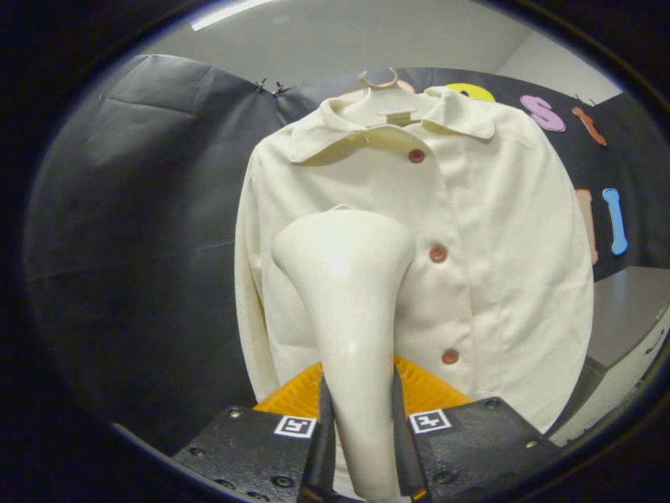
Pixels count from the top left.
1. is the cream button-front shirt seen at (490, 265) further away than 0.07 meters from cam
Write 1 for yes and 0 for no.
1
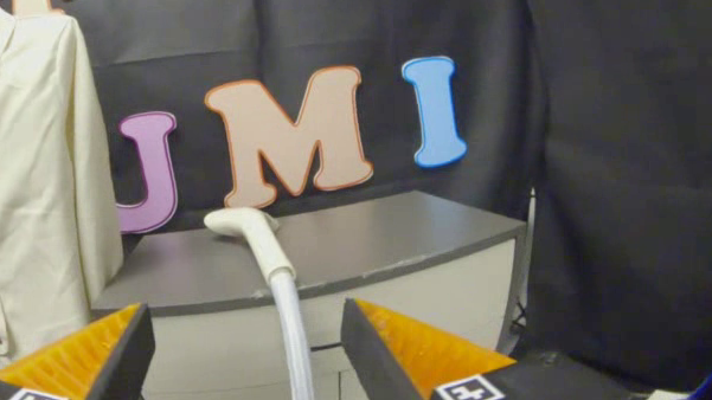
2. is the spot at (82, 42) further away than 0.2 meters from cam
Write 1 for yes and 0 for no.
1
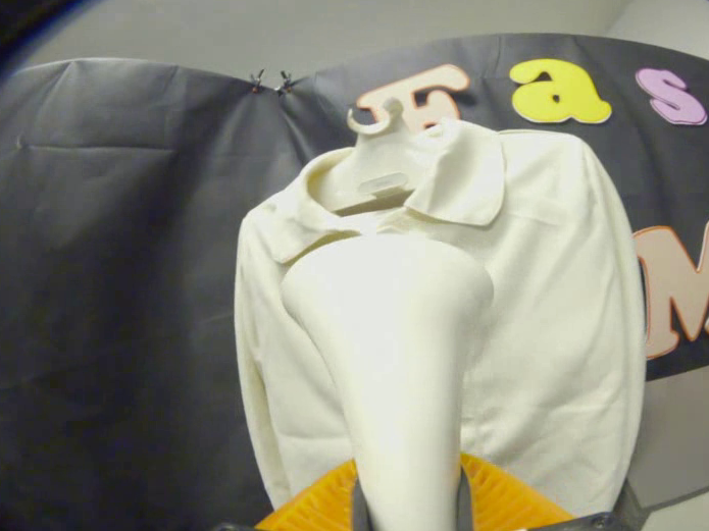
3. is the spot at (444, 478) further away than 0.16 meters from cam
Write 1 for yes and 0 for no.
0
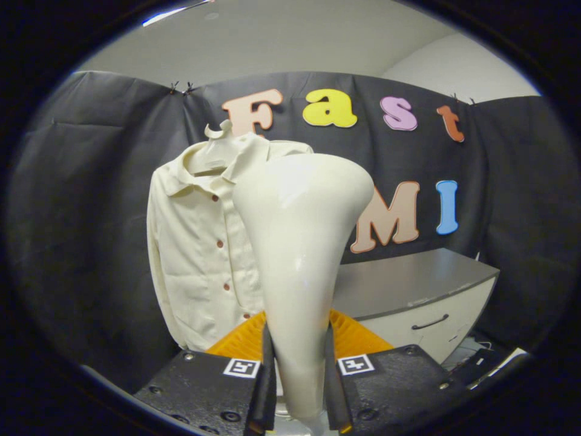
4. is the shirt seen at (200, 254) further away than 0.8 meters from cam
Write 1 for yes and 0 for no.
0
